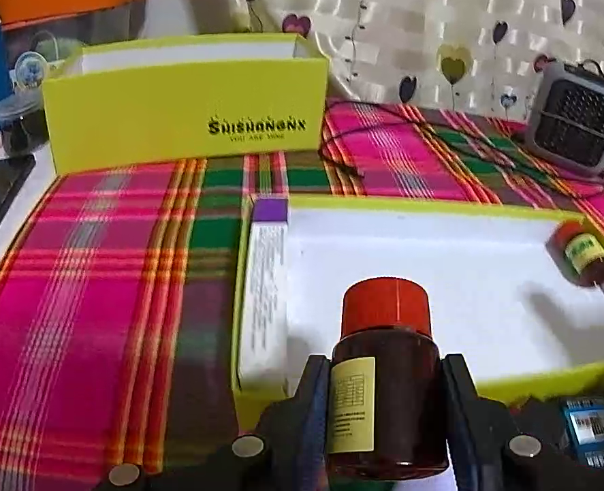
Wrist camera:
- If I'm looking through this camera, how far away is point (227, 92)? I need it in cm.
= 36.2
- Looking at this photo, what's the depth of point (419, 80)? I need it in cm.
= 64.0
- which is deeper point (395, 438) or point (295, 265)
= point (295, 265)
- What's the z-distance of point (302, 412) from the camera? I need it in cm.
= 9.1
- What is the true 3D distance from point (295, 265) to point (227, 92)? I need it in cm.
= 18.6
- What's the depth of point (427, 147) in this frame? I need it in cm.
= 45.4
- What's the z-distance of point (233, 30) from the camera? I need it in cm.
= 54.1
